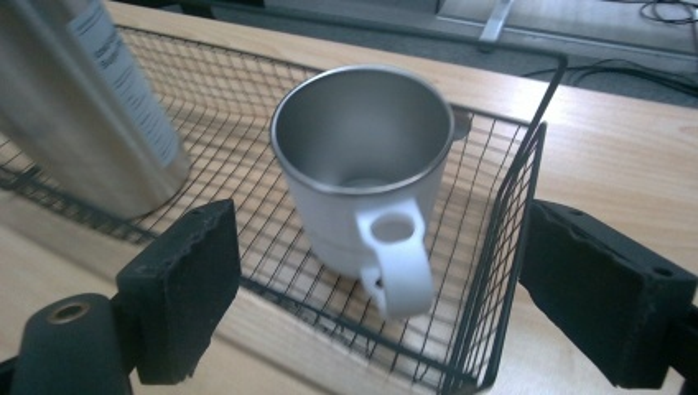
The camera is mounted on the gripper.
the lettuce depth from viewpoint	No lettuce in this image
white loop handle in frame	Yes
